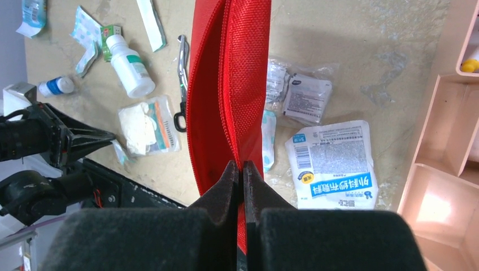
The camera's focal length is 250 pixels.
The vector from the white bottle located at <138, 84> to the red pouch located at <230, 36> has a length of 12 inches.
A ruler laid along the white bottle located at <138, 84> would read about 4 inches.
The depth at the red pouch located at <230, 36> is 5 inches.
